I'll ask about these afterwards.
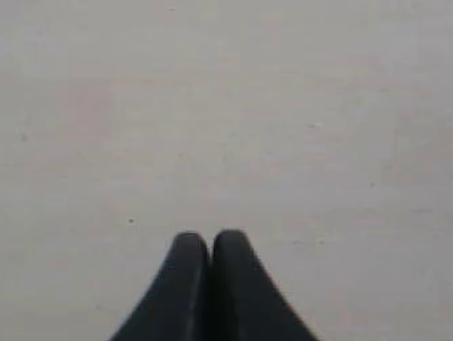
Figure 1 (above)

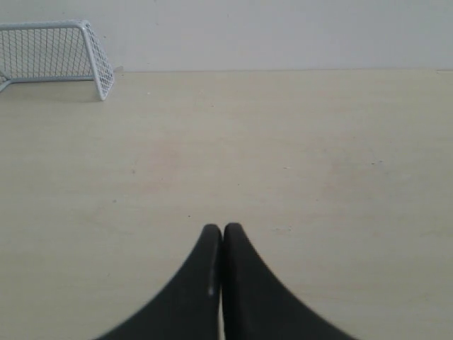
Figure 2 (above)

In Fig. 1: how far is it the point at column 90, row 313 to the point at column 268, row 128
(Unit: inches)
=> ~6.5 in
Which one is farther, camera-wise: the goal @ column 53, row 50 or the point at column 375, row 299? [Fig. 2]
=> the goal @ column 53, row 50
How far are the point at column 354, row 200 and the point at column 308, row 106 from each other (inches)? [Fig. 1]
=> Somewhere around 3.5 in.
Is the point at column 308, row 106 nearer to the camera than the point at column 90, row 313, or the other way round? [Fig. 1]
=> The point at column 90, row 313 is closer.
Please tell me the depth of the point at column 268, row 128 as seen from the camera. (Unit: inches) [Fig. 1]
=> Estimated at 16.6 in.
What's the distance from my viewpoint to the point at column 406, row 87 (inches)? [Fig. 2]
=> The point at column 406, row 87 sits about 23.0 in away.
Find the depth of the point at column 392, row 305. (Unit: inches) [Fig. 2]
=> Estimated at 11.0 in.
